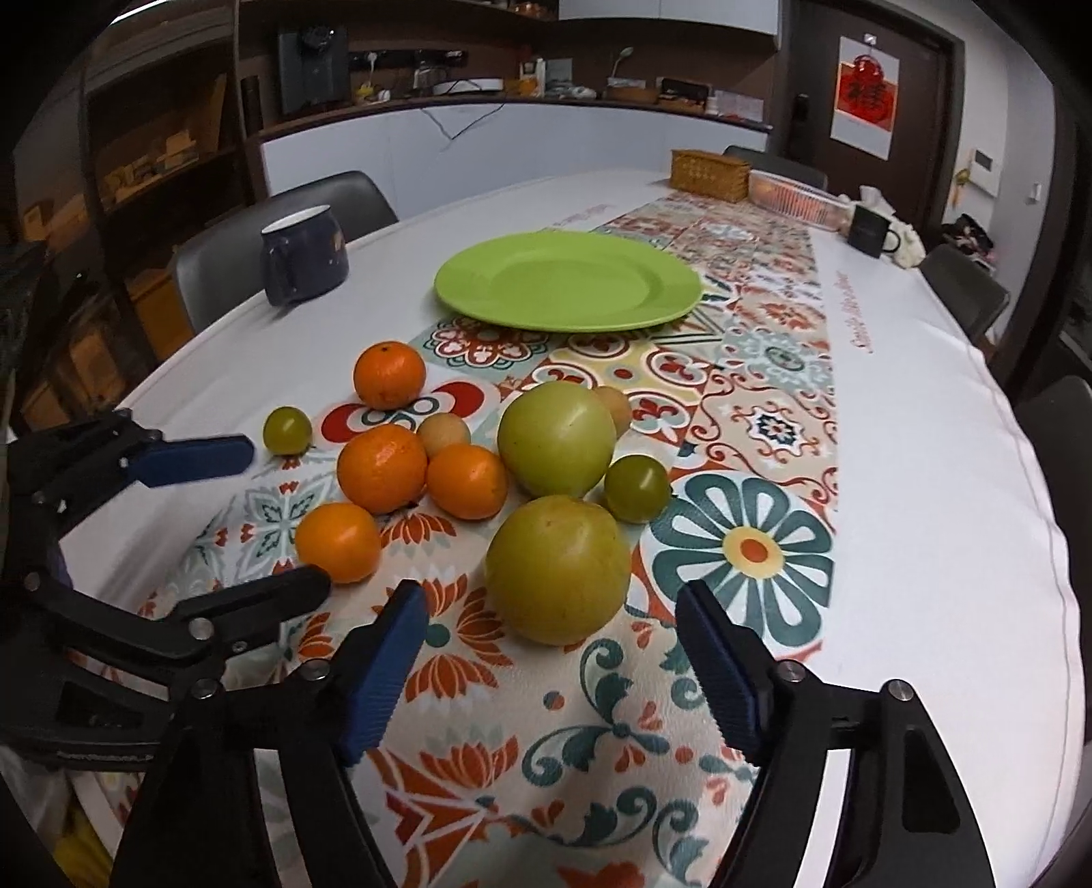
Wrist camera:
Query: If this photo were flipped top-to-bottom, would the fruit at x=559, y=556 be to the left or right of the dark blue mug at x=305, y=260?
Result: right
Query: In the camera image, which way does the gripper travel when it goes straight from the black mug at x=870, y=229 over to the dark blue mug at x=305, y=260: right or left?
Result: left
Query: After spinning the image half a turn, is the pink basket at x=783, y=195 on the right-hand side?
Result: no
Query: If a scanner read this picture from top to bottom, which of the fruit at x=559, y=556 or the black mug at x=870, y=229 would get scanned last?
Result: the fruit
